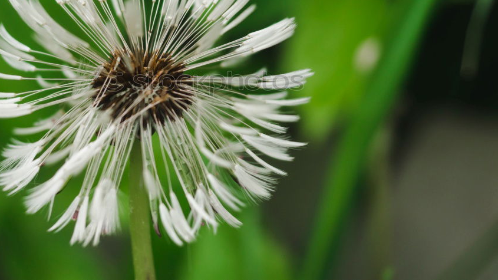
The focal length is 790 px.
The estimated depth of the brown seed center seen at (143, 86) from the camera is 9.2 cm.
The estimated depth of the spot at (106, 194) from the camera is 8.9 cm.
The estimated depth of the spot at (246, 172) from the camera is 9.1 cm.
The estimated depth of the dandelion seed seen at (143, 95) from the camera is 9.0 cm.
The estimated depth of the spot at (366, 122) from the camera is 10.5 cm.
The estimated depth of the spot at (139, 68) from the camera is 9.4 cm.
